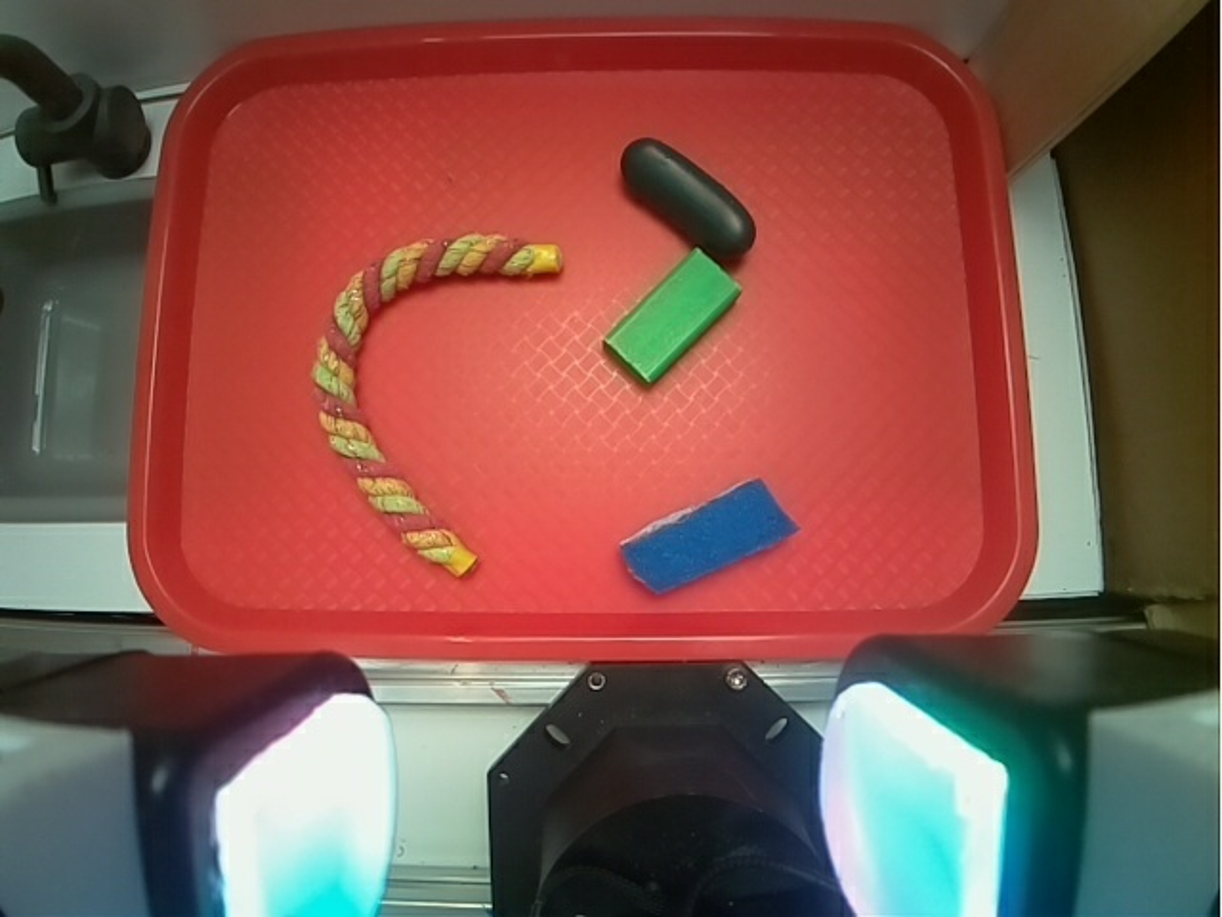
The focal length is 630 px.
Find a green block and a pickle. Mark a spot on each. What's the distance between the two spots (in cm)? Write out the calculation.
Green block: at (673, 318), depth ~ 27.8 cm
Pickle: at (690, 199), depth ~ 27.7 cm
Gap in the image plane ~ 5.3 cm
Depth gap = 27.8 - 27.7 = 0.1 cm
Straight-line distance = sqrt(gap in the image plane**2 + depth gap**2) = sqrt(5.3**2 + 0.1**2) = 5.3 cm
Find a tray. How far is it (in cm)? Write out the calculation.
Pixel: (573, 619)
Edges: (141, 347), (1019, 336)
Apparent span = sqrt((1019 - 141)**2 + (347 - 336)**2) = 878 px
Real span ~ 40.4 cm
Distance from the camera = focal length * real span / apparent span = 630 * 40.4 / 878 = 29.0 cm
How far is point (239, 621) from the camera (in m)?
0.277
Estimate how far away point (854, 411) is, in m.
0.285
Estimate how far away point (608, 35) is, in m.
0.295
